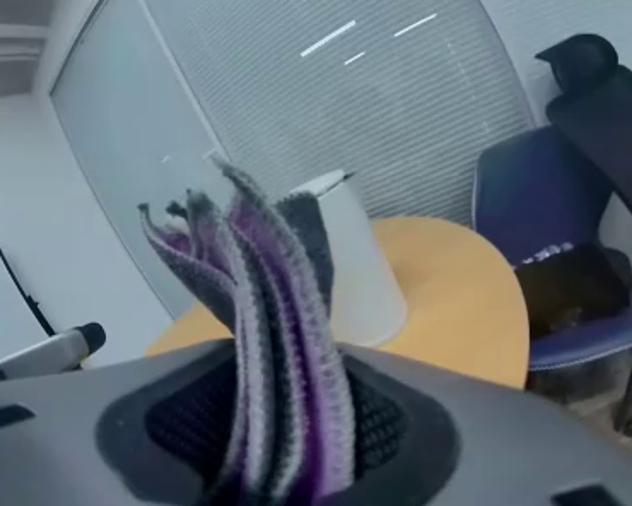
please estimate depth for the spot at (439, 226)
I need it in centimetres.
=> The spot at (439, 226) sits about 63.4 cm away.
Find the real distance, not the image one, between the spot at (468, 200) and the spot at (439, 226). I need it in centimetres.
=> About 32.0 cm, straight-line.
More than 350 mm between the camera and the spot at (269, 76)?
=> Yep.
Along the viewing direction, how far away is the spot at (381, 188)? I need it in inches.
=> I'd say 35.3 in.
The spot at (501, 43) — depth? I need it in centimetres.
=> It's roughly 56.3 cm from the lens.
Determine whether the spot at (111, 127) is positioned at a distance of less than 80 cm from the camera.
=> Nope.
